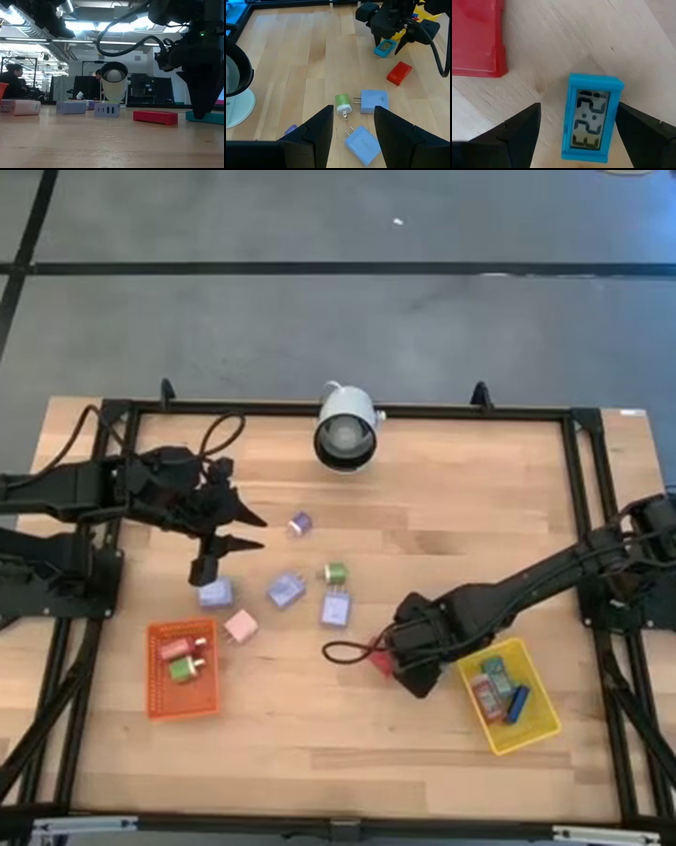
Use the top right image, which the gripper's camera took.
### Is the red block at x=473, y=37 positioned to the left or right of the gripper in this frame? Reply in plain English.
That's left.

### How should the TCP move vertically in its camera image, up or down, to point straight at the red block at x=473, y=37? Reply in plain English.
It's up.

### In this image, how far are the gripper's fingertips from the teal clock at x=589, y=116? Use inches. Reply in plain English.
I'd put it at 0.3 in.

